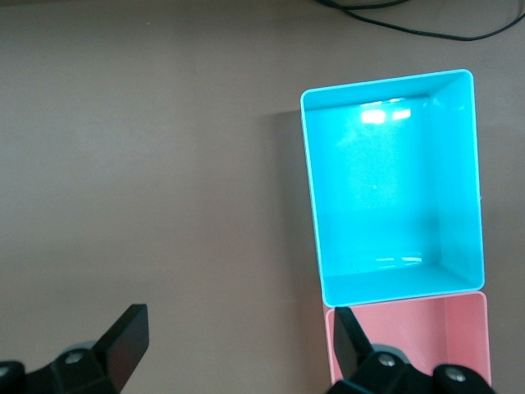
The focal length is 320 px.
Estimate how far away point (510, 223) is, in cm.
55.0
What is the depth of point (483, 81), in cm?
52.8
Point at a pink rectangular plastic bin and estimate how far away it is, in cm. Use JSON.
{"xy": [436, 330], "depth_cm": 56.2}
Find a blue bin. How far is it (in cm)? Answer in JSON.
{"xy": [390, 147], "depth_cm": 54.2}
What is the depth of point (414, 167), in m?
0.54
